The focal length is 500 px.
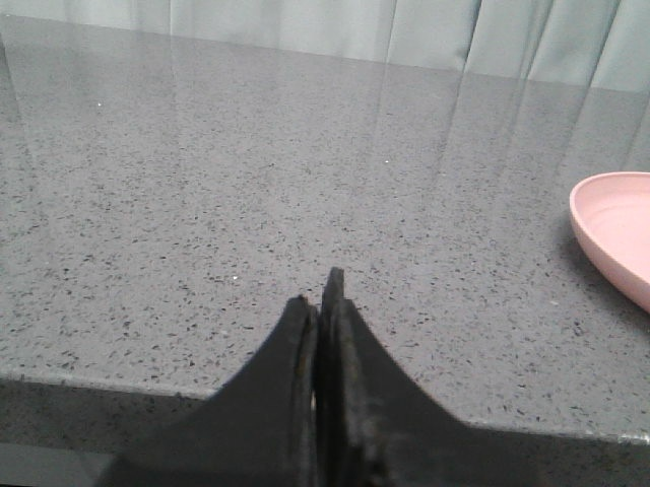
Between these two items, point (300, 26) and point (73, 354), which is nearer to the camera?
point (73, 354)

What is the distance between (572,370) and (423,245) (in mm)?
101

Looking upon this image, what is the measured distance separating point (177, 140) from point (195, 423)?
339 mm

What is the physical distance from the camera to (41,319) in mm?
199

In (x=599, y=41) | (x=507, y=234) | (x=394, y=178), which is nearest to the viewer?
(x=507, y=234)

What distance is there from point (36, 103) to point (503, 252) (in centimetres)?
38.1

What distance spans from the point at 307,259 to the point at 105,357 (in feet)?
0.346

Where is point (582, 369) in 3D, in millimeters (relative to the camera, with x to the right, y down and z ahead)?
(105, 61, 206)

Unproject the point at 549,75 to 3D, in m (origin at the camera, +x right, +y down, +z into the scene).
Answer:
(0.331, -0.215, 0.741)

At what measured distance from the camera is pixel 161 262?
0.241 meters

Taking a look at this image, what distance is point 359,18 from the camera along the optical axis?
711 mm

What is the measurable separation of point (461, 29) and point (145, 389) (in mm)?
680

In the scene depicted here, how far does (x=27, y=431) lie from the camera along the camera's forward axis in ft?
0.594

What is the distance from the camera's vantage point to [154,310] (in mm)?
210

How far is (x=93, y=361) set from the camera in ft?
0.599

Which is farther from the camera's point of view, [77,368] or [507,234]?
[507,234]

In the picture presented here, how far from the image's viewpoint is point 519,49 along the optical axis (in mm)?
722

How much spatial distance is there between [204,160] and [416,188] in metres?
0.151

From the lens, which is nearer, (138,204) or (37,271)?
(37,271)

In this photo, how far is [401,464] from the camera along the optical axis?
0.056 m

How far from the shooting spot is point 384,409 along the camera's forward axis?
0.232 ft

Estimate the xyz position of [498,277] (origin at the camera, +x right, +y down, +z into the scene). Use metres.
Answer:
(0.090, 0.029, 0.260)

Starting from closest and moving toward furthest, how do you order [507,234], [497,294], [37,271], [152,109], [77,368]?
[77,368] < [37,271] < [497,294] < [507,234] < [152,109]
